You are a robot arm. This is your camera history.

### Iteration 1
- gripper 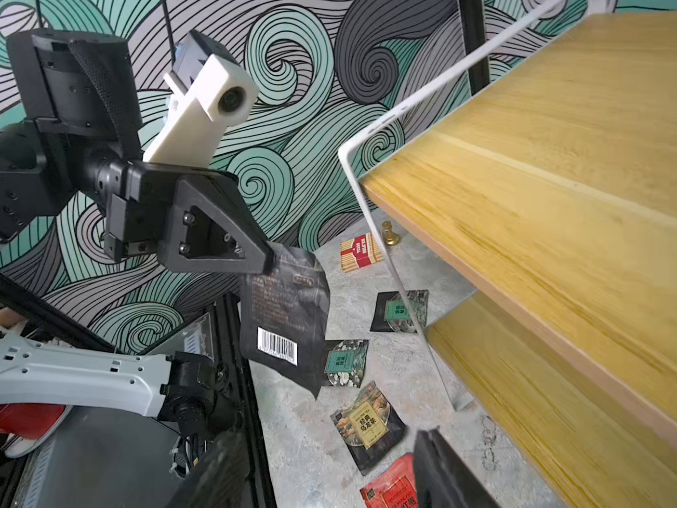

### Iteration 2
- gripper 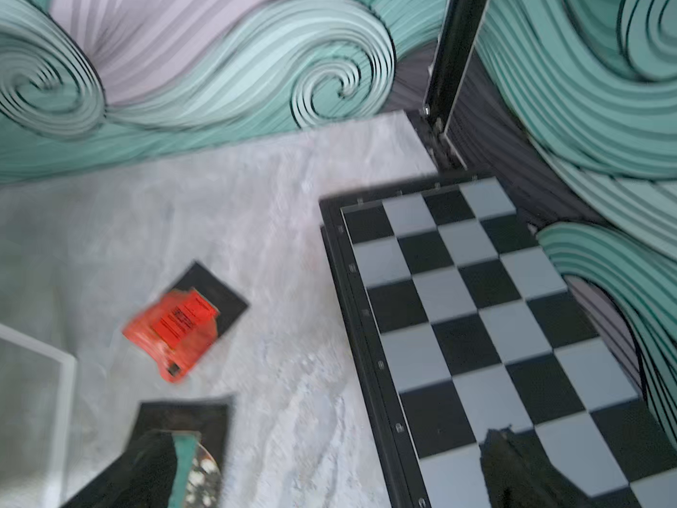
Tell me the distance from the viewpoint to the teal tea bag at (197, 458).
0.229 meters.

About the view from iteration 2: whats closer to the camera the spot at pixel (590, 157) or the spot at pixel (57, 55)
The spot at pixel (590, 157).

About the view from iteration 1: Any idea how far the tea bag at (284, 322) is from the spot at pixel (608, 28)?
0.259 meters.

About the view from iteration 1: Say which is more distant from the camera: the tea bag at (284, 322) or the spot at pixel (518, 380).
The spot at pixel (518, 380).

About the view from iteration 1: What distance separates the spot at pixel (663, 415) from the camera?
0.087 meters.

